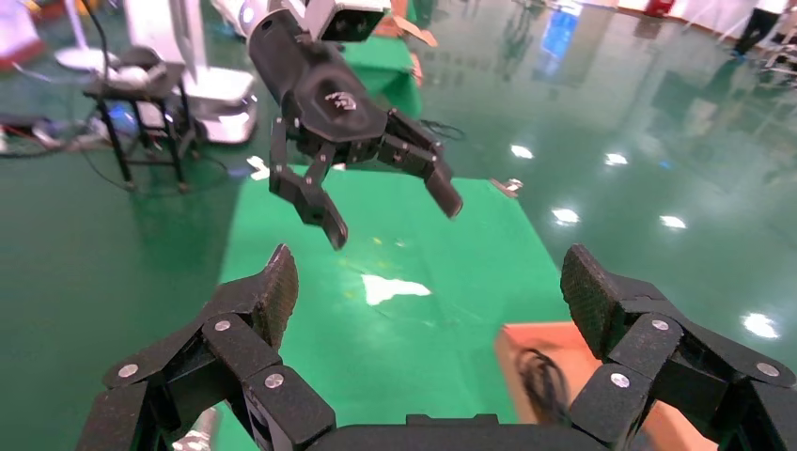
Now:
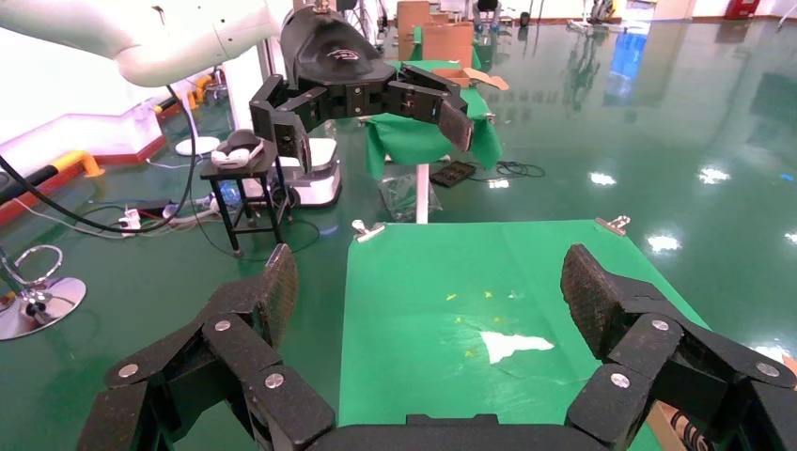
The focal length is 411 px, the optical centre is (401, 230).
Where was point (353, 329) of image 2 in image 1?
[234, 267]
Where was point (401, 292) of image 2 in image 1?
[290, 234]
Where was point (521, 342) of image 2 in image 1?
[399, 286]
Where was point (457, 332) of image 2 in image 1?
[339, 274]
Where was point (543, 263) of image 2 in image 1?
[433, 215]
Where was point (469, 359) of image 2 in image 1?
[347, 300]
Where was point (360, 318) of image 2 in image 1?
[243, 257]
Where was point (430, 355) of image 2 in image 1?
[311, 296]
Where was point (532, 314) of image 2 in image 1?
[415, 262]
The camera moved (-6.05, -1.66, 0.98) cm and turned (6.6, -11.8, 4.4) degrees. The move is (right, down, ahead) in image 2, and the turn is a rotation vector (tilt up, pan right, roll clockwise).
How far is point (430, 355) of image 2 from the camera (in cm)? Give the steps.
In image 1: (311, 296)
Lens distortion: small
Corrected for the turn = (311, 296) rotated by (-6.6, 11.8, -4.4) degrees = (403, 347)
Disparity in x = 403 - 430 = -27 px
Pixels from centre = 403 - 401 = 2 px
Depth = (focal length * move right - pixels from centre * move ahead) / disparity = (411 * (-6.05) - 2 * 0.98) / (-27) = (-2486.55 - 1.96) / (-27) = -2488.51 / (-27) = 92.2 cm
